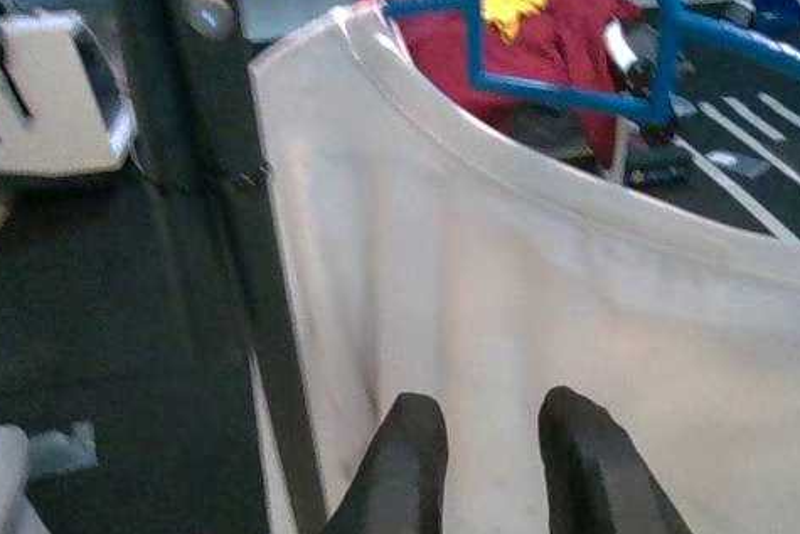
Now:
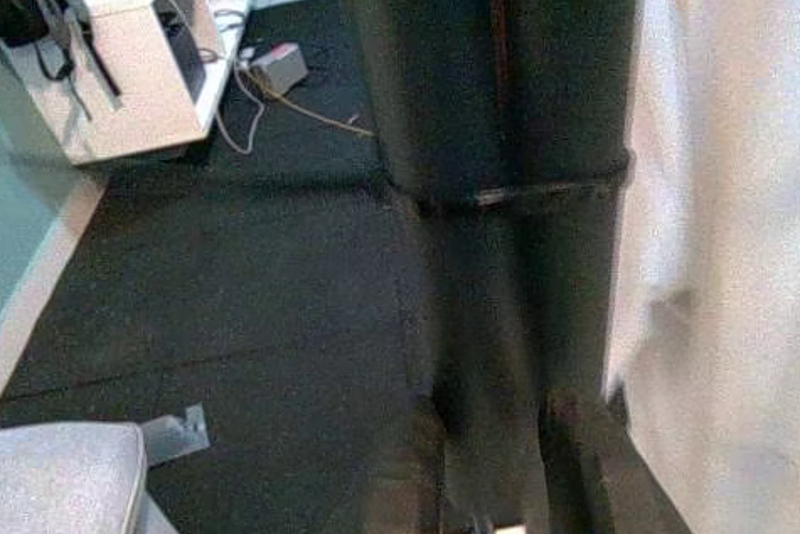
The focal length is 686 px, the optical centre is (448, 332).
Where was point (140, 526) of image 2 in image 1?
[15, 527]
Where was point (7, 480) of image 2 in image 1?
out of view
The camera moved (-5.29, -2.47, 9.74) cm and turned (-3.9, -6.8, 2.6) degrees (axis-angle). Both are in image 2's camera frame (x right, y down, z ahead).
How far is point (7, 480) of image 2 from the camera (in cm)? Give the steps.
Same point in image 1: out of view, so can't triangulate
Depth ≈ 65.9 cm
